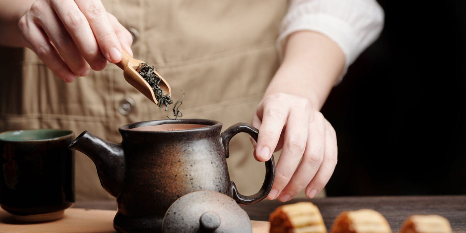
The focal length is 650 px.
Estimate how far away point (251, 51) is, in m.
0.827
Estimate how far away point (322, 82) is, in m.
0.735
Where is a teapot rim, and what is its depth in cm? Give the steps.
Location: (171, 121)
Edges: (118, 128), (221, 123)
Size in the image = √((221 - 118)² + (128 - 123)²) = 103 px
Real size ≈ 8.7 cm
Depth = focal length · real size / size in the image = 650 · 8.7 / 103 = 54.9 cm
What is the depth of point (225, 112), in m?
0.817
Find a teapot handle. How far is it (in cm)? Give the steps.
Location: (267, 165)
Edges: (237, 124), (259, 200)
Size in the image = √((259 - 237)² + (200 - 124)²) = 79 px
Real size ≈ 6.7 cm
Depth = focal length · real size / size in the image = 650 · 6.7 / 79 = 55.1 cm
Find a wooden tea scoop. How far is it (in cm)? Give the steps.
Location: (138, 79)
Edges: (120, 61), (170, 97)
Size in the image = √((170 - 120)² + (97 - 61)²) = 62 px
Real size ≈ 5.4 cm
Depth = focal length · real size / size in the image = 650 · 5.4 / 62 = 56.6 cm
